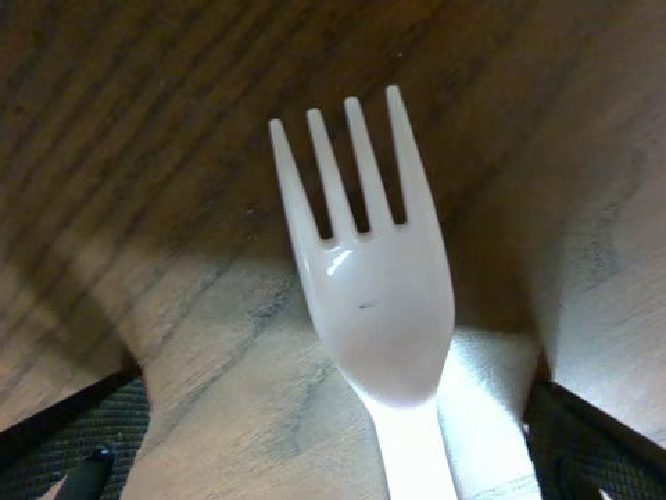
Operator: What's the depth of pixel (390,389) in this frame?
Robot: 9.0cm
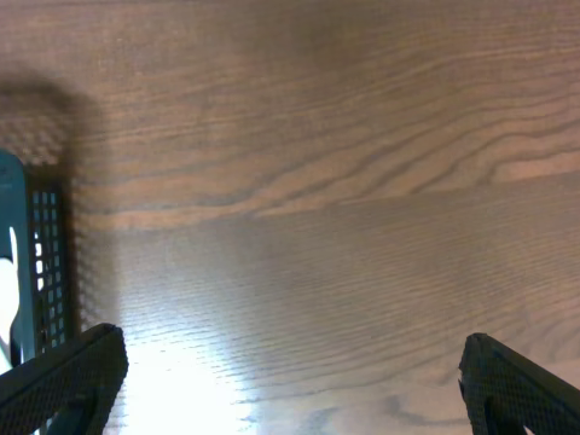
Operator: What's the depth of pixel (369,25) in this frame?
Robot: 35.0cm
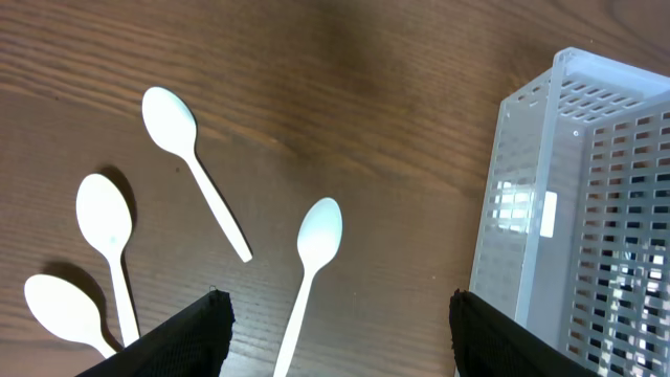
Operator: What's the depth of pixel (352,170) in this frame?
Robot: 31.5cm
